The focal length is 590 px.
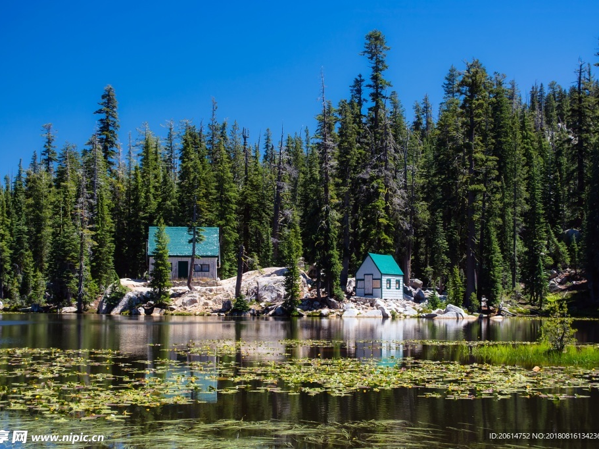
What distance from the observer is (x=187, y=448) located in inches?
375

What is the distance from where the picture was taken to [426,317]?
53.1m

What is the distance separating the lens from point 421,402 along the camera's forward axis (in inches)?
527

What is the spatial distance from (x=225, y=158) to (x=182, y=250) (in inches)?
636

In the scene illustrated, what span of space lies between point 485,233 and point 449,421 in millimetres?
53988

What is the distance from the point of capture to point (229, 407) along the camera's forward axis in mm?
12733

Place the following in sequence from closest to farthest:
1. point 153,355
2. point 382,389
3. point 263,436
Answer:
point 263,436 → point 382,389 → point 153,355

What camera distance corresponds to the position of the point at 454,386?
15141 mm

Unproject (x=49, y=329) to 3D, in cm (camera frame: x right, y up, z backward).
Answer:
(-1494, -629, -3525)

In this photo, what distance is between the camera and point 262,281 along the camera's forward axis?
194 ft

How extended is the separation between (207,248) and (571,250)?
41.9 meters

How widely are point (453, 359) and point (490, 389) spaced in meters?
6.19

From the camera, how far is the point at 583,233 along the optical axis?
6076 centimetres

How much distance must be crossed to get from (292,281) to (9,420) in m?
43.6

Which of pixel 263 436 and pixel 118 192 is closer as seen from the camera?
pixel 263 436

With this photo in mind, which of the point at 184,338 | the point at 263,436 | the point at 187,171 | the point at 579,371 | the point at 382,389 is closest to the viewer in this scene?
the point at 263,436

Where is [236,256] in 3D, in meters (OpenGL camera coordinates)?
(-7.54, -3.85, -70.28)

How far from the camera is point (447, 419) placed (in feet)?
39.0

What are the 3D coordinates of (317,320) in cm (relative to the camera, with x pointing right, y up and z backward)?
(153, -798, -4890)

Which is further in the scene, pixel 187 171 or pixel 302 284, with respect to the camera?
pixel 187 171

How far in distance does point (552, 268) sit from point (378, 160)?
25.3 metres

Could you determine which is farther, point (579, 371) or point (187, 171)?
point (187, 171)

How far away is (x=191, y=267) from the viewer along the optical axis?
6248cm
